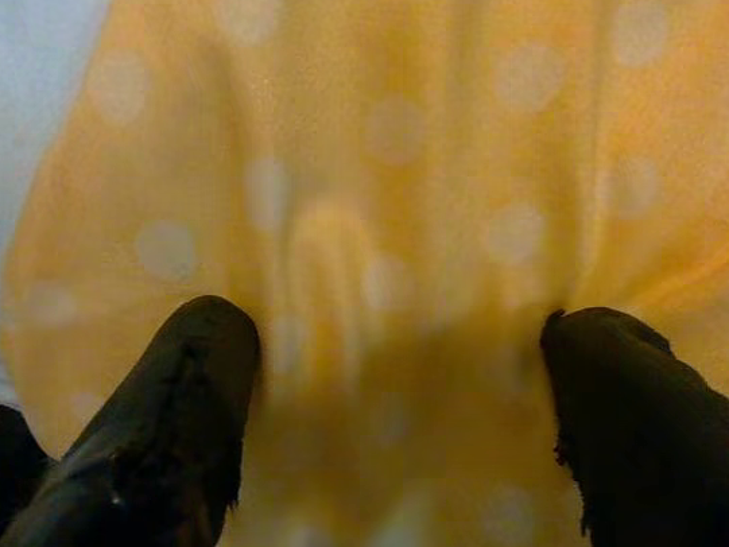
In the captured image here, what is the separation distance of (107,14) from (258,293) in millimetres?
54

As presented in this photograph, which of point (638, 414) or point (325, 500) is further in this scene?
point (325, 500)

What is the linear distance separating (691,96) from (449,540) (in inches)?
3.46

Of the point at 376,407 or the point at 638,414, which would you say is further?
the point at 376,407

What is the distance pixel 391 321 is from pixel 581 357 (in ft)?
0.10

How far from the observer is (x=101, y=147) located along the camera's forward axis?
0.09 m

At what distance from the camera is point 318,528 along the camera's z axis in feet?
0.34

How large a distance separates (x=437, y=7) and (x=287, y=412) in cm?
7.4

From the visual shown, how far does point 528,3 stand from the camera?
3.54 inches

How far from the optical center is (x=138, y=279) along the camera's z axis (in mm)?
101

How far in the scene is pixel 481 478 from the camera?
0.331 ft

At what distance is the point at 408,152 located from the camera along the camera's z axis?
91 millimetres

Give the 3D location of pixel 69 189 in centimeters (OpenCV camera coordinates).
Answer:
(-5.2, -1.5, 9.6)

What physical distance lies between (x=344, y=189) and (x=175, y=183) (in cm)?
2.9

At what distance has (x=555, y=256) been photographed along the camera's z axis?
0.315 ft

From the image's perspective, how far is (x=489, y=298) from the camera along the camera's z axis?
0.10 m

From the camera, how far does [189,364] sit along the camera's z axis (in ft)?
0.25

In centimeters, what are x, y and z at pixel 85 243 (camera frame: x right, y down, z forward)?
(-5.0, -0.5, 9.8)

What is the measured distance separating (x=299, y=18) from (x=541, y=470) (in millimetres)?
88

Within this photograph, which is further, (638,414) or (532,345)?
(532,345)

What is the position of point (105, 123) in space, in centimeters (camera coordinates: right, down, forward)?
(-4.4, -2.5, 9.3)
